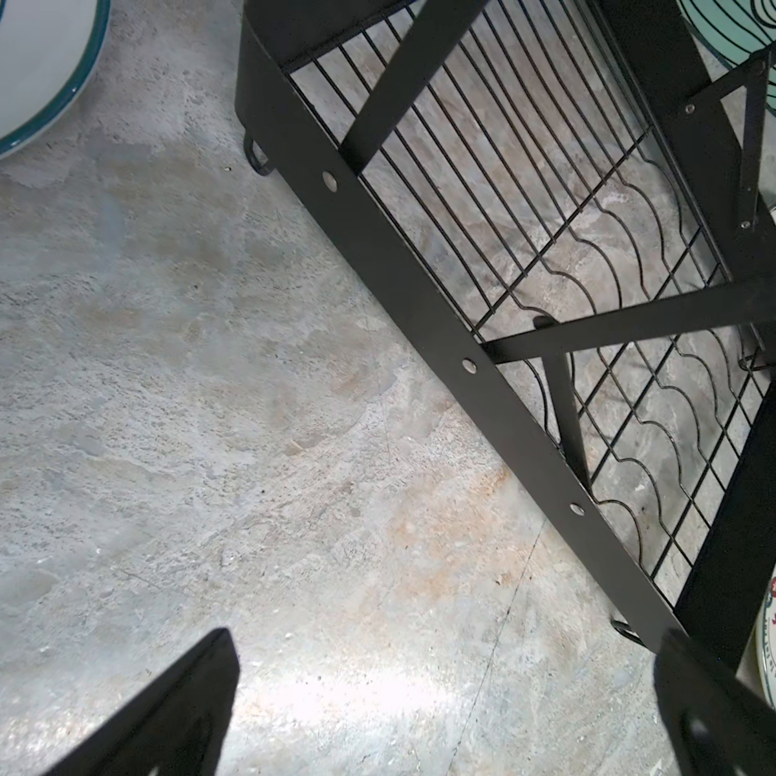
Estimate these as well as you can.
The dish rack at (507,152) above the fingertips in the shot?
yes

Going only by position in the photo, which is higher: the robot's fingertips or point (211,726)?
the robot's fingertips

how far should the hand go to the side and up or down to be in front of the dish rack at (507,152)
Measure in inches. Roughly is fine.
2 right, 4 up

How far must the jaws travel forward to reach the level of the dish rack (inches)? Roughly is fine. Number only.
10

